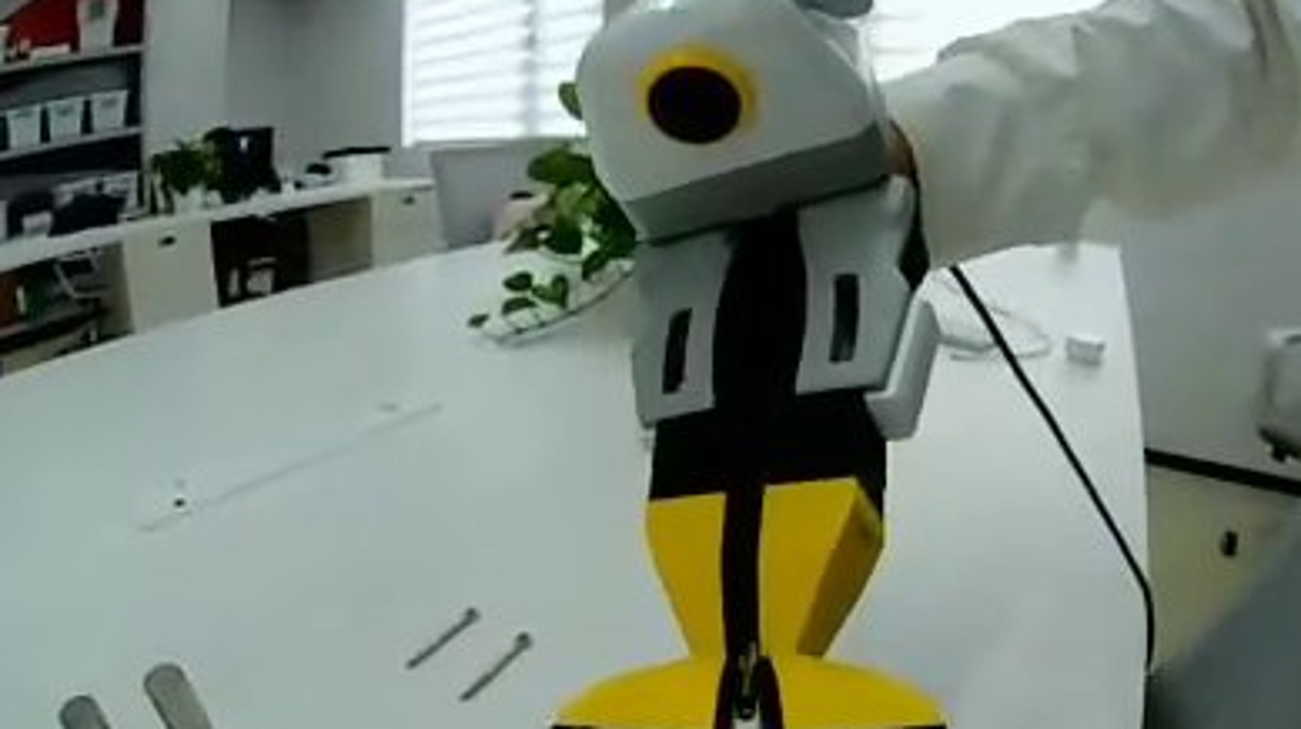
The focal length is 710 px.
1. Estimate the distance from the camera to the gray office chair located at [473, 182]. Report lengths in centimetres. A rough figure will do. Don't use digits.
One hundred sixty-six centimetres
